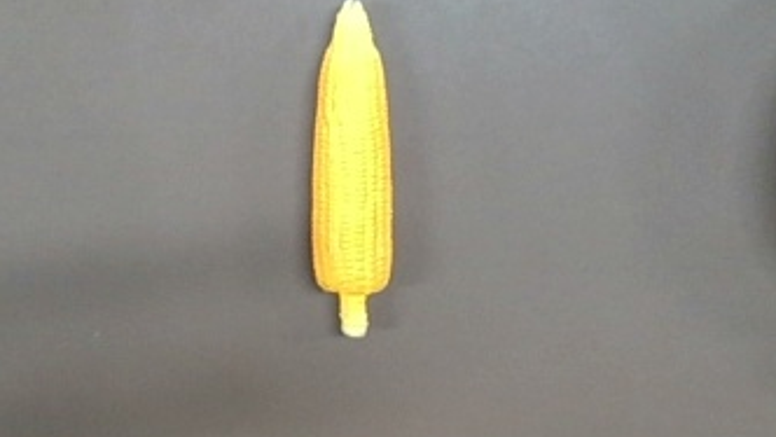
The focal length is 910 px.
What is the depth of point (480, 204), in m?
0.591
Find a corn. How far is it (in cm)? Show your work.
Location: (351, 129)
Edge pixels: (351, 1), (351, 335)
Apparent span = 335 − 1 = 334 px
Physical span ≈ 20.8 cm
Depth = focal length × physical span ÷ apparent span = 910 × 20.8 ÷ 334 = 56.7 cm
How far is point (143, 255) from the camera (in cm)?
60.1
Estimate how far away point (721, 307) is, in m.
0.603
